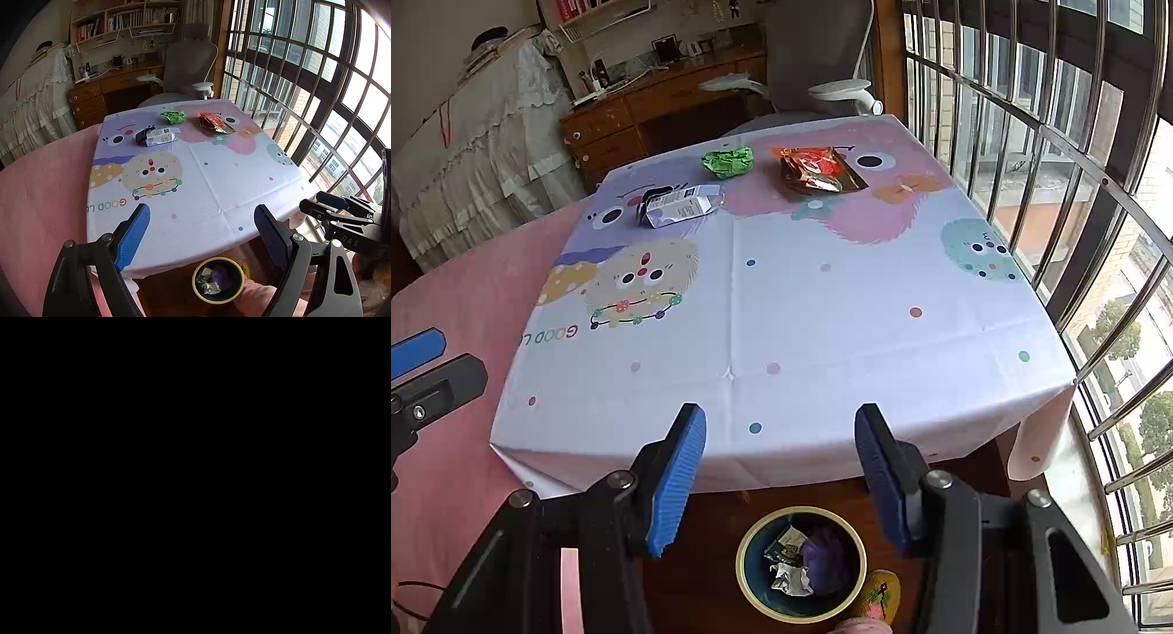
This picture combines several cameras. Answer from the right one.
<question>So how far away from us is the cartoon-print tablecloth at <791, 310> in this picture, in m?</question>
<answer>0.374 m</answer>
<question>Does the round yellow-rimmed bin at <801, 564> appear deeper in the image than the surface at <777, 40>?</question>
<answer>no</answer>
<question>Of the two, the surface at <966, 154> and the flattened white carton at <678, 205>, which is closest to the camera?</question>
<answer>the flattened white carton at <678, 205></answer>
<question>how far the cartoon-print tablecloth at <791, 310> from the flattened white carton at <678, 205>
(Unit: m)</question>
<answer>0.263 m</answer>
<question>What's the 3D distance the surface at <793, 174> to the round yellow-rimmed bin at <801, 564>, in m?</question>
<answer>0.772 m</answer>
